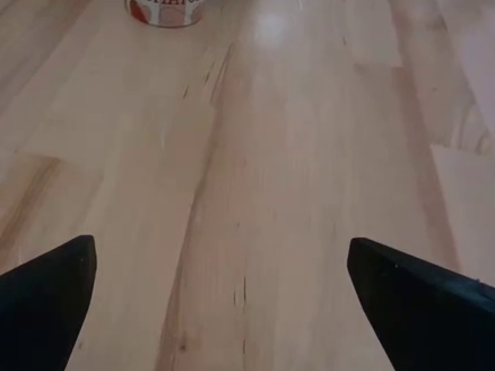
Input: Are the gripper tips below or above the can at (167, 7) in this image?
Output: Below.
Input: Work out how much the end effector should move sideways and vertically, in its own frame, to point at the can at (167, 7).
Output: 3.2 centimetres left; 9.2 centimetres up.
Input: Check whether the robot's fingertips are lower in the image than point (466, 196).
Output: Yes.
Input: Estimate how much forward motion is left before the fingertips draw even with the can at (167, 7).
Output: About 19.2 centimetres.
